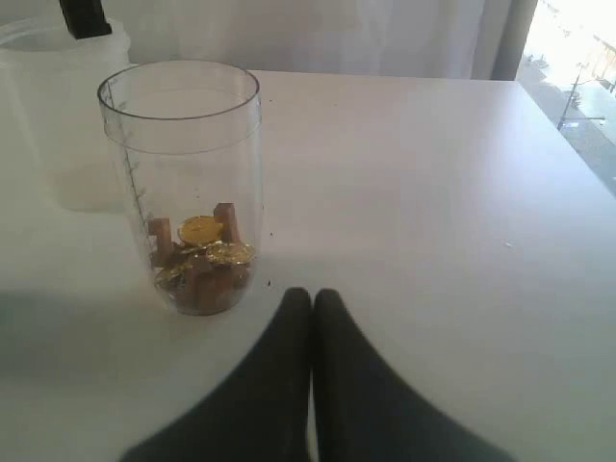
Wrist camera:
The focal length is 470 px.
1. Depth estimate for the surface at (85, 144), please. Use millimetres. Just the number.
403
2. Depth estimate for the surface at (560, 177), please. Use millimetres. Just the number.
502
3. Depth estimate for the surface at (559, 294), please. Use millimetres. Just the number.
364
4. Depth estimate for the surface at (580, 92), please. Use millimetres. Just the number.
1608
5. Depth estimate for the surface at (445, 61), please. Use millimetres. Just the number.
798
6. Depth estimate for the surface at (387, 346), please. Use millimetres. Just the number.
318
